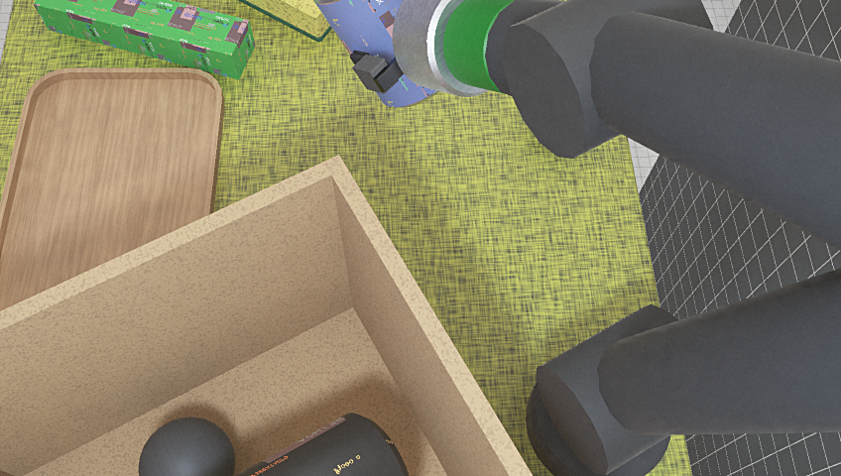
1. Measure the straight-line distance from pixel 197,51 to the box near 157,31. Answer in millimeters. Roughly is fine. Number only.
41
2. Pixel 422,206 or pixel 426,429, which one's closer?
pixel 426,429
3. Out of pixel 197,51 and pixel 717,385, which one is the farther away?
pixel 197,51
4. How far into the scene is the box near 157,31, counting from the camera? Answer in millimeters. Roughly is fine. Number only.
752
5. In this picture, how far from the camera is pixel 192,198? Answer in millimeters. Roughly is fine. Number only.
717
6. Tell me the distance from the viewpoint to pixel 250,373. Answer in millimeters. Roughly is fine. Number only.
650
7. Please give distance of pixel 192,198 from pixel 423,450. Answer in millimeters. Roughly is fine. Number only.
295
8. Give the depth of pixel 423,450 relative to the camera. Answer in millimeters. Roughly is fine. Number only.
627
